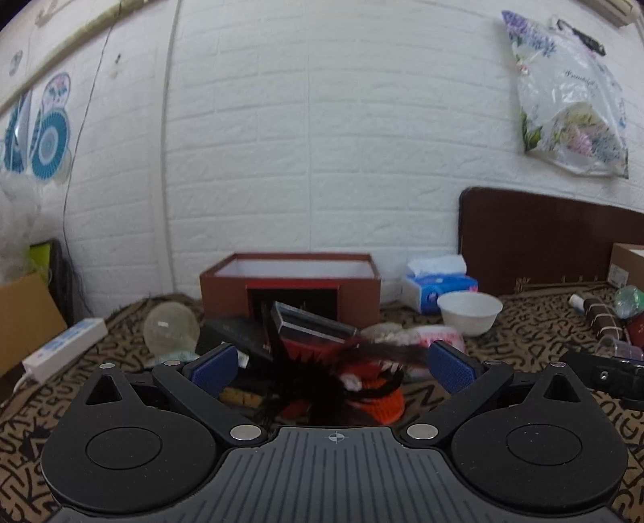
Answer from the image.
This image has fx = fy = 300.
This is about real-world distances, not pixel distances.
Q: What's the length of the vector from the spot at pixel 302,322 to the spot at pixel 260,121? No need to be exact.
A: I'd say 42 cm.
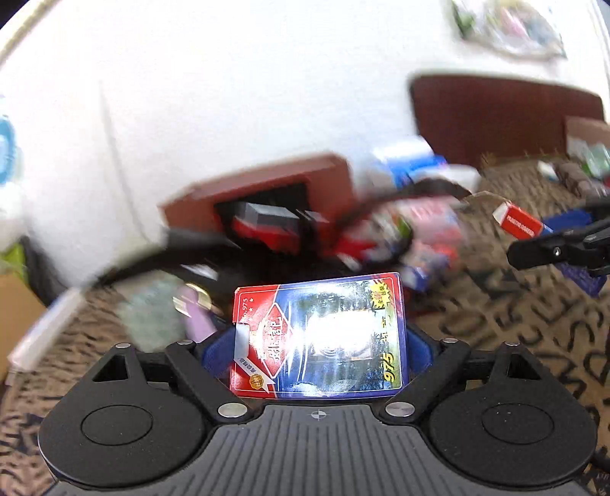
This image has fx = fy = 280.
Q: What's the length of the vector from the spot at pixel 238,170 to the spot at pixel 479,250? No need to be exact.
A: I'd say 45 cm.
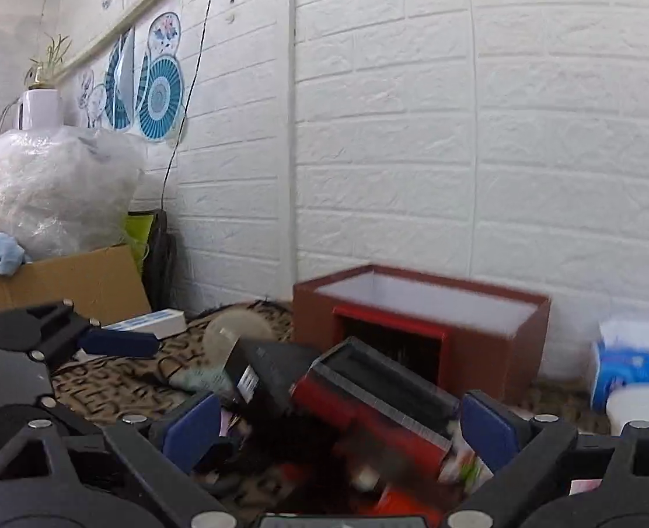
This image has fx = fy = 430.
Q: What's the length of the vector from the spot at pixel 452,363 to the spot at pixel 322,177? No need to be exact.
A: I'd say 41 cm.
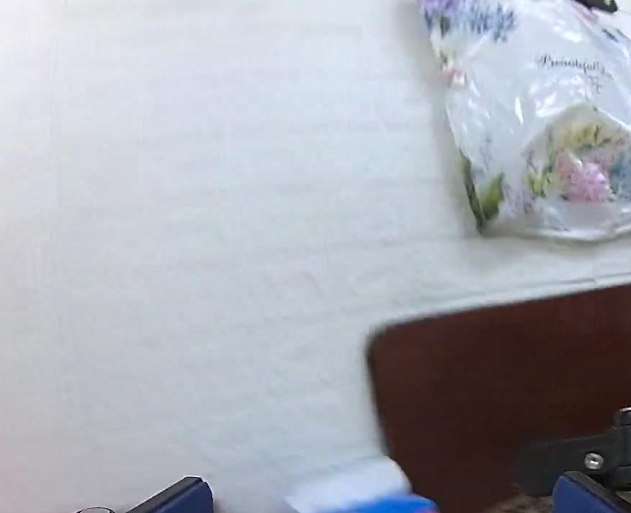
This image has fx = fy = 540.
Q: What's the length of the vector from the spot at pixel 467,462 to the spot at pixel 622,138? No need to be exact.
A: I'd say 50 cm.
